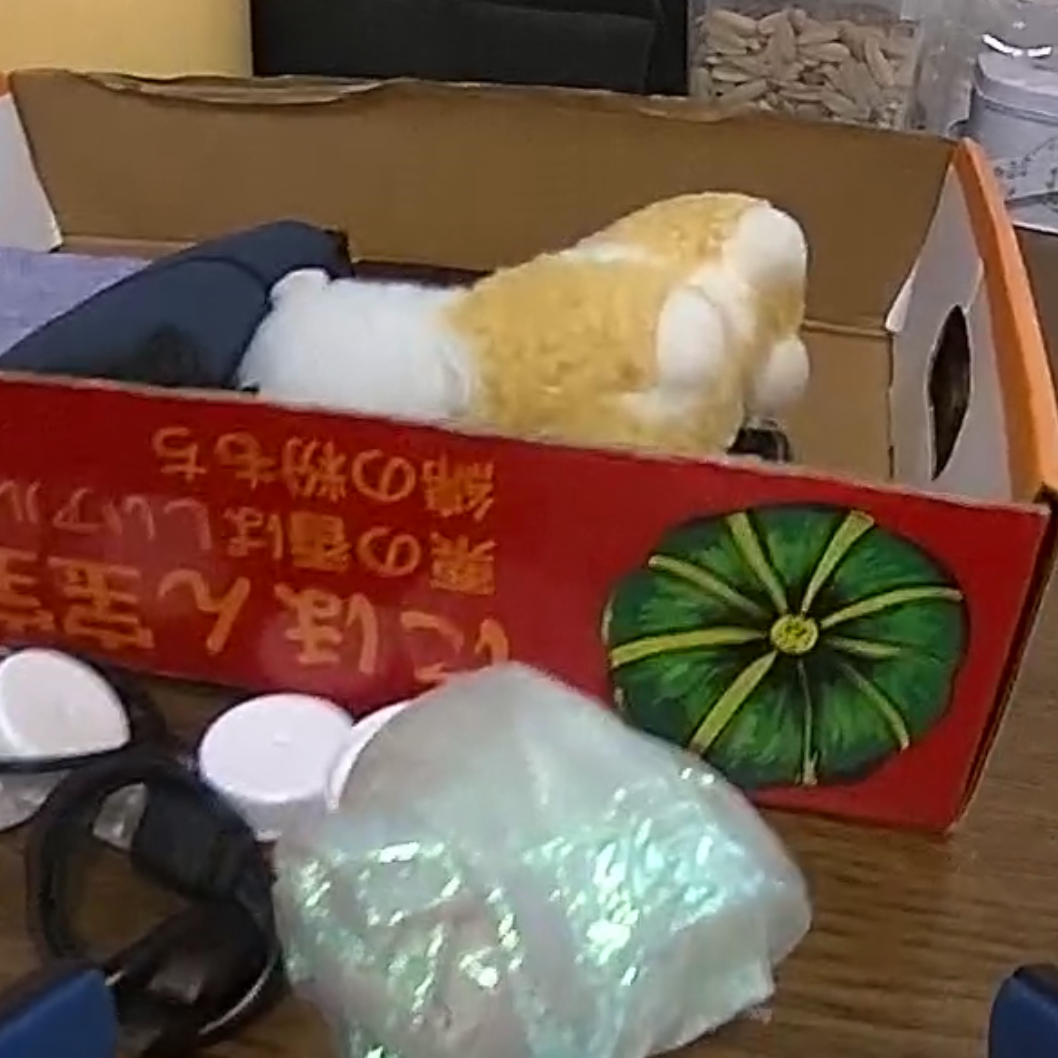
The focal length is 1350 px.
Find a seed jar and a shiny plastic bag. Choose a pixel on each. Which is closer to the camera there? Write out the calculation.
Seed jar: at (807, 19), depth ~ 51.5 cm
Shiny plastic bag: at (520, 903), depth ~ 15.5 cm
Compare the depths: 15.5 < 51.5
Answer: shiny plastic bag
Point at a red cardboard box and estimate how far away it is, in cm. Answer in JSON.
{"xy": [279, 548], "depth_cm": 23.0}
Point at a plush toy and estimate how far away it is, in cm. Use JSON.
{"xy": [587, 328], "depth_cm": 25.1}
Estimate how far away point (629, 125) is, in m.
0.393
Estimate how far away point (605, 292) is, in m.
0.255
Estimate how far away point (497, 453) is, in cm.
20.9
